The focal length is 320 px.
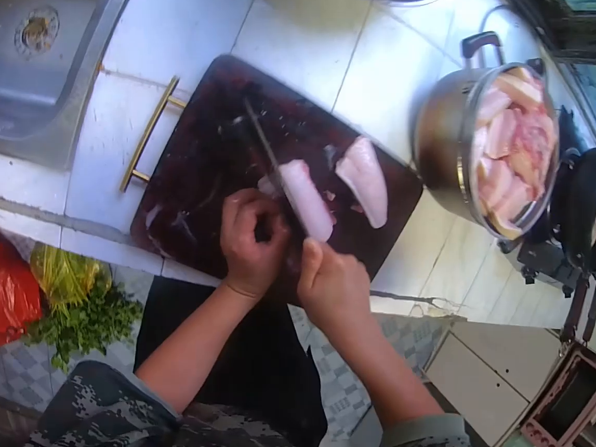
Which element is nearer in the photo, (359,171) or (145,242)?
(145,242)

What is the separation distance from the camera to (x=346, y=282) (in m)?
0.322

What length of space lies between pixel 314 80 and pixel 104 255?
1.198 feet

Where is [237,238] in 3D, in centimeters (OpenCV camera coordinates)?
(-6.3, 1.5, 33.0)

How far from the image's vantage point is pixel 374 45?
402mm

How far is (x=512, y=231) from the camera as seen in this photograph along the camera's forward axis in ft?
1.269

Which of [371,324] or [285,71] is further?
[285,71]

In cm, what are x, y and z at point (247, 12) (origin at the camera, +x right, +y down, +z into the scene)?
(-6.0, -26.6, 33.6)

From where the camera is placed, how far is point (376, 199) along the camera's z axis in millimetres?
410

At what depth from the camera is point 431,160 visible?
0.416 m

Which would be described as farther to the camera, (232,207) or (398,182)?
(398,182)

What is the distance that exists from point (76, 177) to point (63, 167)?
0.023 metres

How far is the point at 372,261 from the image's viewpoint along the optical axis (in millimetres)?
477

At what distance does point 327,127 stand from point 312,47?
115 mm

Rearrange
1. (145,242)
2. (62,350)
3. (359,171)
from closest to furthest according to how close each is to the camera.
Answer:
1. (145,242)
2. (359,171)
3. (62,350)

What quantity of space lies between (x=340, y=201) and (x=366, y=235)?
0.225ft

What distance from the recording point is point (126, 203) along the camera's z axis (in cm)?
35.9

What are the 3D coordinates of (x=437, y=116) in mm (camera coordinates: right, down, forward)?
(189, -145, 388)

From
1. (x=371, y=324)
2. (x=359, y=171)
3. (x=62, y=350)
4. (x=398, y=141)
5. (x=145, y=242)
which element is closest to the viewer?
(x=371, y=324)

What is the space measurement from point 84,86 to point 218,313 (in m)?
0.320

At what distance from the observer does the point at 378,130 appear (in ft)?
1.461

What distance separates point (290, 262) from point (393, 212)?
191 millimetres

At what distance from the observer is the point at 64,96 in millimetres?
299
